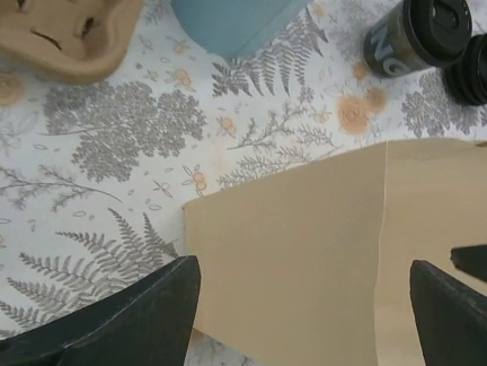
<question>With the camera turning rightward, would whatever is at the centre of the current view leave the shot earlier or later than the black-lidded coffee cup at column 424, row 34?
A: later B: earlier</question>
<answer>B: earlier</answer>
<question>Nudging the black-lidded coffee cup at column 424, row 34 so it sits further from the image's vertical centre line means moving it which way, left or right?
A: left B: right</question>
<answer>B: right</answer>
